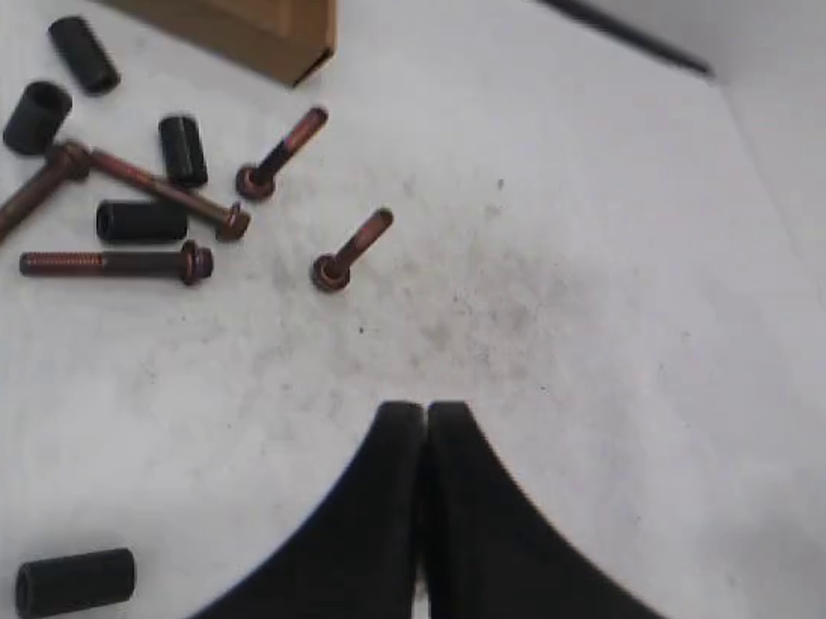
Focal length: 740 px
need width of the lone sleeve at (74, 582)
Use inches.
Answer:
0.7 in
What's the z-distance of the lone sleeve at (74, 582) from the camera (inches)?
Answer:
9.5 in
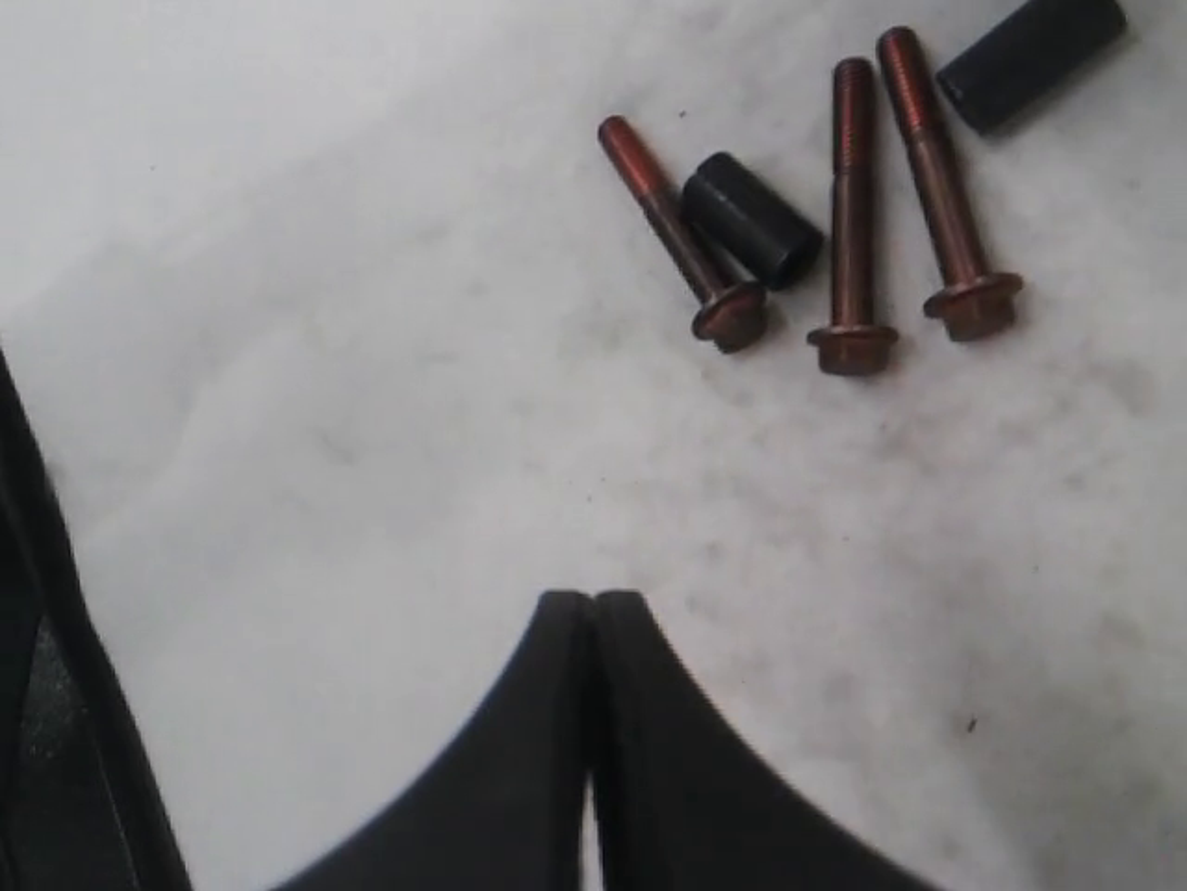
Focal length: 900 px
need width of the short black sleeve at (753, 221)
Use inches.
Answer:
0.7 in
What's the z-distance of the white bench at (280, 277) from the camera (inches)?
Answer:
12.0 in
